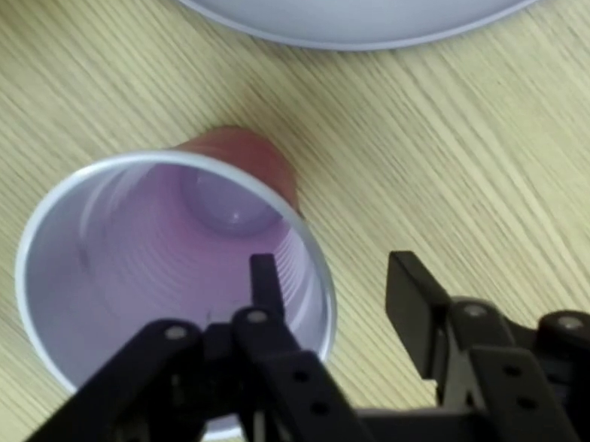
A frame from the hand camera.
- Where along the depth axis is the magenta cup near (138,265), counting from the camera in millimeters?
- around 193 millimeters
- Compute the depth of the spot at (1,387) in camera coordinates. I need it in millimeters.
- around 311 millimeters
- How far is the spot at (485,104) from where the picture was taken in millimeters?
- around 241 millimeters
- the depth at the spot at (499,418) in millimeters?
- around 89 millimeters
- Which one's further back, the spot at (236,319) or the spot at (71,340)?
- the spot at (71,340)
